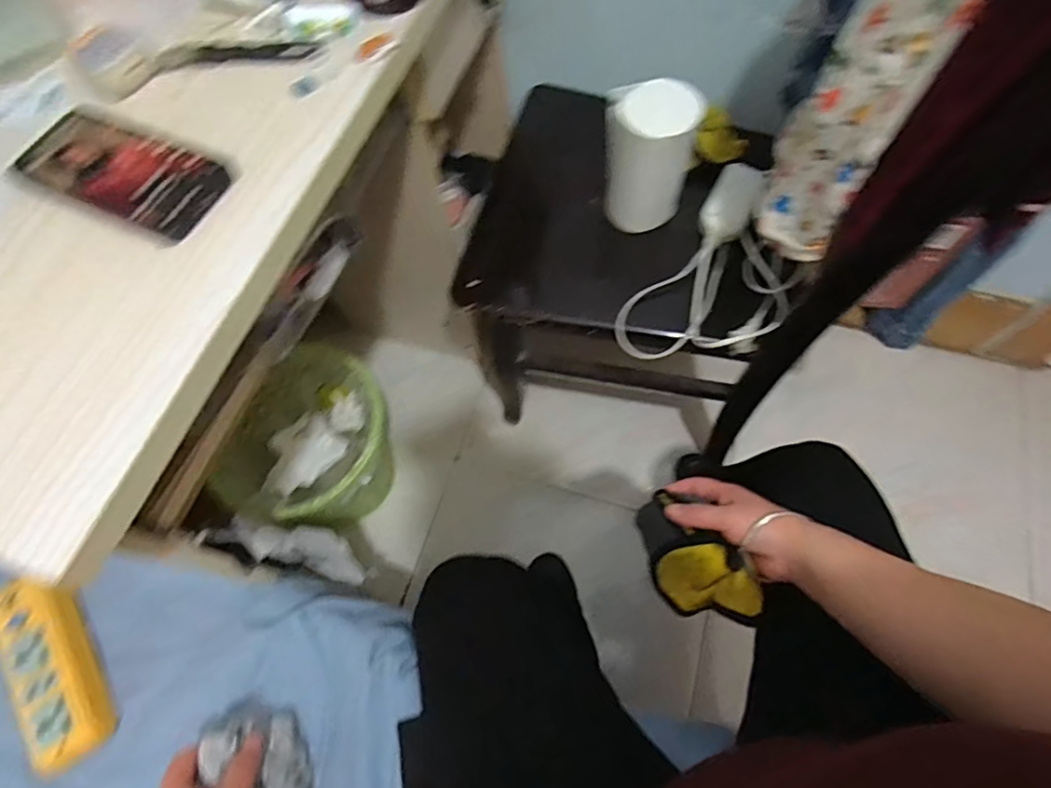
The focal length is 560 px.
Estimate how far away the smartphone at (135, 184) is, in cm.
39.9
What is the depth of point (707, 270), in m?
0.658
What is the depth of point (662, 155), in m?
0.640
